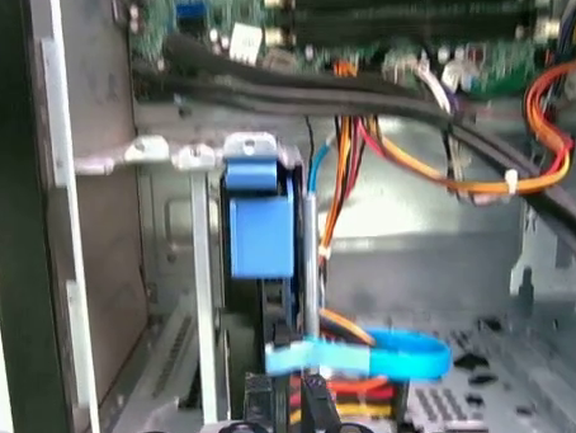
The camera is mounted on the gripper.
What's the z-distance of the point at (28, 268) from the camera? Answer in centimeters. Looks like 15.3 cm.
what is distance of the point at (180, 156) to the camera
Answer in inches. Around 6.4 in.
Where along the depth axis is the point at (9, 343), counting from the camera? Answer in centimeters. About 15.8 cm from the camera.
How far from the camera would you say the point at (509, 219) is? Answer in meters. Approximately 0.334 m.
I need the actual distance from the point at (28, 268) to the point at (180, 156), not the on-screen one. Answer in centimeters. The distance is about 5.9 cm.
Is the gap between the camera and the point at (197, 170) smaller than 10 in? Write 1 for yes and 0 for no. 1
